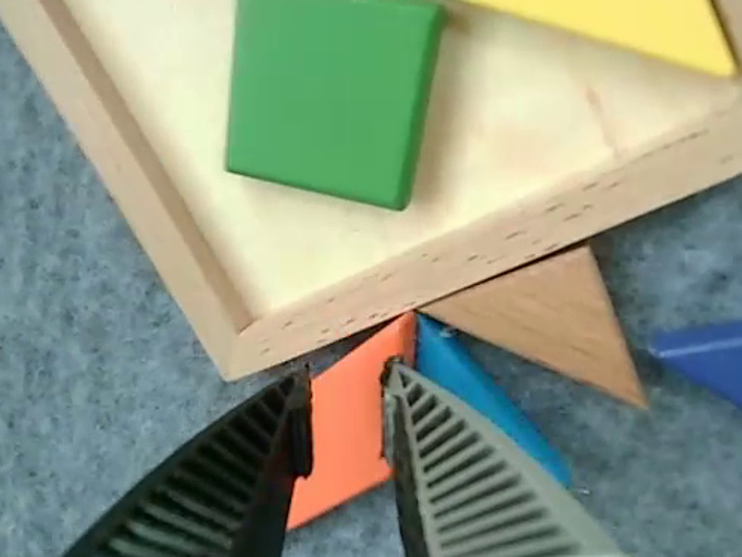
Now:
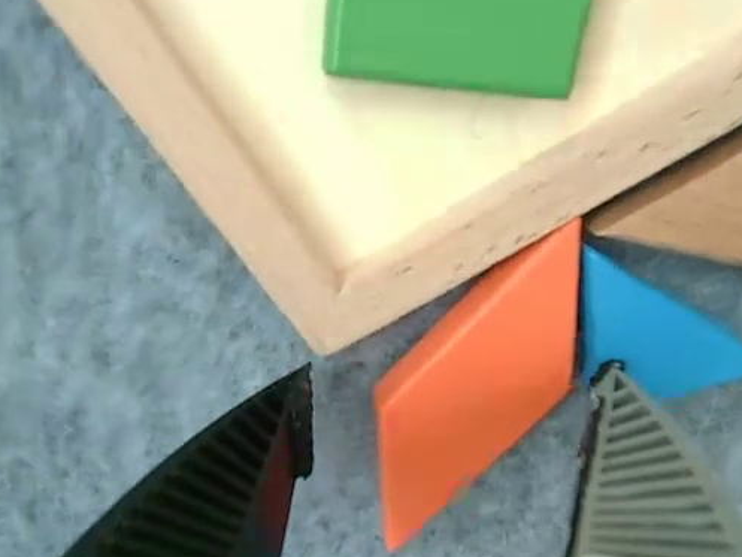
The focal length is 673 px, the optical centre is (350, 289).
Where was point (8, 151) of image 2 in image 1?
[28, 161]
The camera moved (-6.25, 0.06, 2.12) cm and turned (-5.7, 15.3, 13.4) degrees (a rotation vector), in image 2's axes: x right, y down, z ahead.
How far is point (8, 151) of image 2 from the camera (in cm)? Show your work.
Same point in image 1: (28, 161)
Lens distortion: small
Corrected for the turn = (28, 161) rotated by (5.7, -15.3, -13.4) degrees = (-279, 178)
Disparity in x = -279 − 8 = -287 px
Pixels from centre = -279 − 350 = -629 px
Depth = (focal length × move right − pixels from centre × move ahead) ÷ disparity = (673 × (-6.25) − (-629) × 2.12) ÷ (-287) = (-4206.25 − (-1333.48)) ÷ (-287) = -2872.77 ÷ (-287) = 10.0 cm
